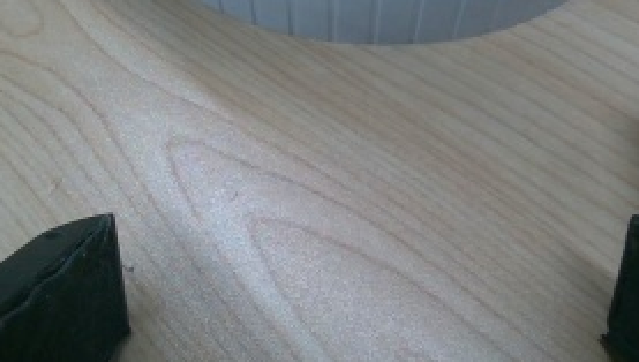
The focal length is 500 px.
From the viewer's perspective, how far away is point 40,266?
6.2cm

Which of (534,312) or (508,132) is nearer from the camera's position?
(534,312)

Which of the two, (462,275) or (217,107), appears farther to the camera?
(217,107)

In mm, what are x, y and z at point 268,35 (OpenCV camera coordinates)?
(-13, -37, 131)

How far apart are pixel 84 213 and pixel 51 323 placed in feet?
0.160

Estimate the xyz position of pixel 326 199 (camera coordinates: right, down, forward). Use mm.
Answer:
(2, 4, 108)

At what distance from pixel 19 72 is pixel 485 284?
121 millimetres

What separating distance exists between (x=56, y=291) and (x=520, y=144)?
0.097 m

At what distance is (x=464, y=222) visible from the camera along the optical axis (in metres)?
0.105

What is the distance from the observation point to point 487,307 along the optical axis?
0.096 meters

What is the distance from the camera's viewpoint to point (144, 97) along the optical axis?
121 millimetres

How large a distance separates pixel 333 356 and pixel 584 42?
0.102 m

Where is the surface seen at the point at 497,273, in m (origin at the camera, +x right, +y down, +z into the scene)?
(0.036, 0.019, 0.099)

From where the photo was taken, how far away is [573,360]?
91 mm

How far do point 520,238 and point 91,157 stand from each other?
0.095 m

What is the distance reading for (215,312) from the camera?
9.6cm

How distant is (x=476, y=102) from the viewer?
120mm

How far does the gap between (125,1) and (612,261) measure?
135 millimetres

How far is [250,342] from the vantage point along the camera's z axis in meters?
0.093

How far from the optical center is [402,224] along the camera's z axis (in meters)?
0.105
